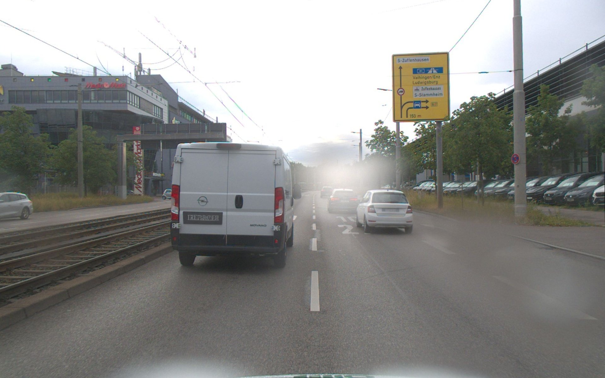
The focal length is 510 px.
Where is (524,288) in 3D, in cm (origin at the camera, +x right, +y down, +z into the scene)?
(338, 152, 791)

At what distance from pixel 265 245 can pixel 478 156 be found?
20.8 metres

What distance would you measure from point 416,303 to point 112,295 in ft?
13.5

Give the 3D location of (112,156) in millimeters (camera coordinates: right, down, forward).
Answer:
(-21288, -3090, 55513)

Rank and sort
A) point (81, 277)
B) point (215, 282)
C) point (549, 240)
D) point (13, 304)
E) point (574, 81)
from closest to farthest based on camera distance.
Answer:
point (13, 304) → point (81, 277) → point (215, 282) → point (549, 240) → point (574, 81)

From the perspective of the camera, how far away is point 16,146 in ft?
137

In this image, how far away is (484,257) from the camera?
37.0ft

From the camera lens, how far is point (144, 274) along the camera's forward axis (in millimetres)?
8547

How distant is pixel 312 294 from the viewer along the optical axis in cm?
719

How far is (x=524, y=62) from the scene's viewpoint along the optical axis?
69.7ft

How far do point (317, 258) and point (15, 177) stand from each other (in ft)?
129

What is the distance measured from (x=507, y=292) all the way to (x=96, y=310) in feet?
18.8

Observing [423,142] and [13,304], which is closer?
[13,304]

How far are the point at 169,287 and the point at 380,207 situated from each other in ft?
33.3

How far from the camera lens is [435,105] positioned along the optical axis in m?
29.4

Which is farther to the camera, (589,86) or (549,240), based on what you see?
(589,86)

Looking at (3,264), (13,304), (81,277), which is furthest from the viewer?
(3,264)

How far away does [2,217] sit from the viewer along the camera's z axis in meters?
26.0

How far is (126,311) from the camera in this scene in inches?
240

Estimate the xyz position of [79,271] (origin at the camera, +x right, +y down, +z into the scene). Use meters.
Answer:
(-3.90, 1.40, 8.73)

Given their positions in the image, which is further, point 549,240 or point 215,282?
point 549,240

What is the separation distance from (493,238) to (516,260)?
4754 millimetres

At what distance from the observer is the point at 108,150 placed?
55.5 metres
